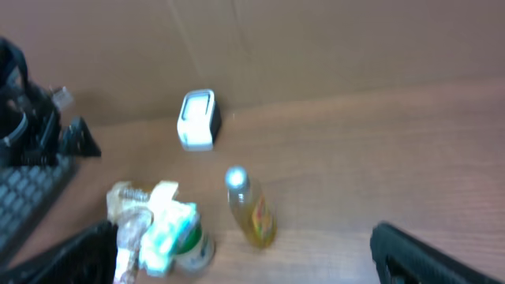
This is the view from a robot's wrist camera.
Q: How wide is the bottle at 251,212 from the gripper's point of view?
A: roughly 50 millimetres
